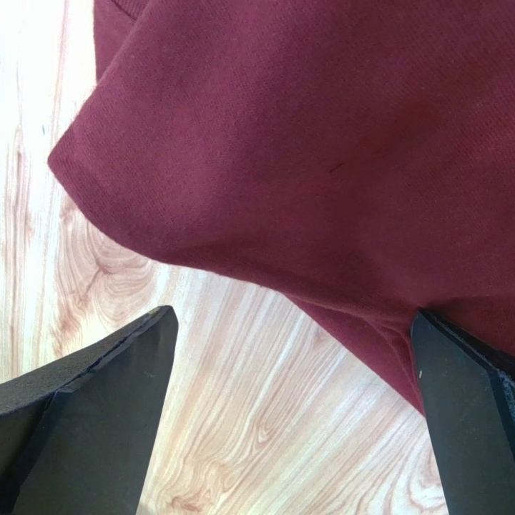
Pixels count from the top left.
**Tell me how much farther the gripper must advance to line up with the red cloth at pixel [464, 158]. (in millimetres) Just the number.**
6

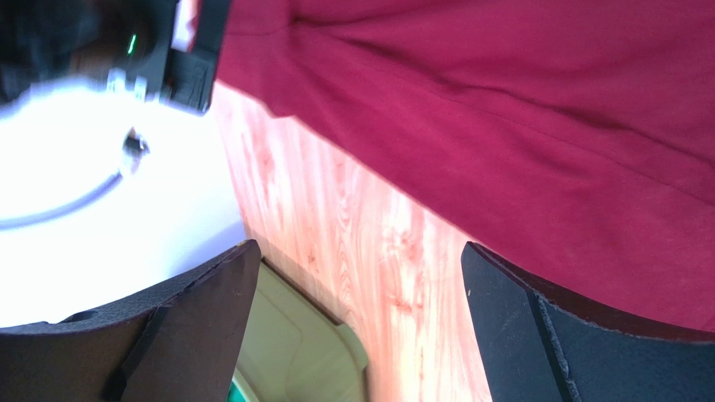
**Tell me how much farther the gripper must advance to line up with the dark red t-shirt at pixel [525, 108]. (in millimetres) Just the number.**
112

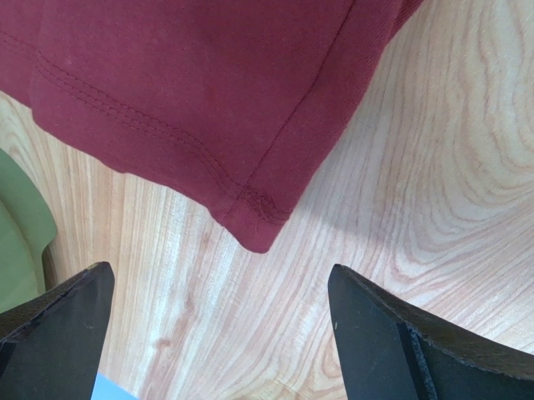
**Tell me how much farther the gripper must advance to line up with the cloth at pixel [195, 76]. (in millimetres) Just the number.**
57

